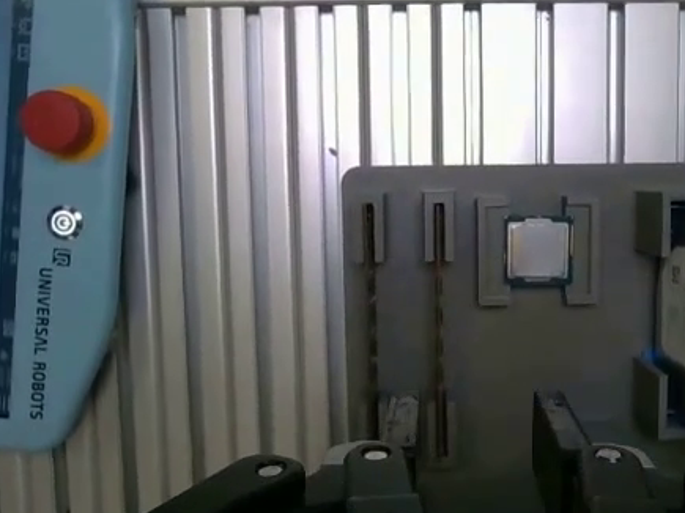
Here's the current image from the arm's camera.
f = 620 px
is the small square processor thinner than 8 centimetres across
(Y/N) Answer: Y
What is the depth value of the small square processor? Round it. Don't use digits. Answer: thirty-three centimetres
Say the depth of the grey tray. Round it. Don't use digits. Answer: thirty-four centimetres
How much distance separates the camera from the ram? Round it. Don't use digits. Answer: thirty-four centimetres
